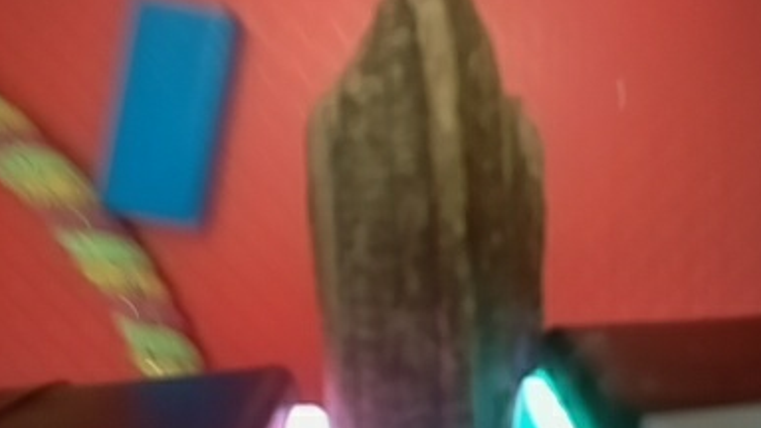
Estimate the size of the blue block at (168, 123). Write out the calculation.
True size ≈ 6.2 cm
Endpoints: (151, 218), (190, 4)
Size in the image = √((190 − 151)² + (218 − 4)²) = 218 px
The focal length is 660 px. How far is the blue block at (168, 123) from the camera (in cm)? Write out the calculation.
Depth = focal length × true size / size in the image = 660 × 6.2 / 218 = 18.8 cm
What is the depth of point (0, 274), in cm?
19.4
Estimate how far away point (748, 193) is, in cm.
20.1
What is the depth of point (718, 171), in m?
0.201
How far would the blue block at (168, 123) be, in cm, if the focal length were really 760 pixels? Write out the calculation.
Depth = focal length × true size / size in the image = 760 × 6.2 / 218 = 21.6 cm
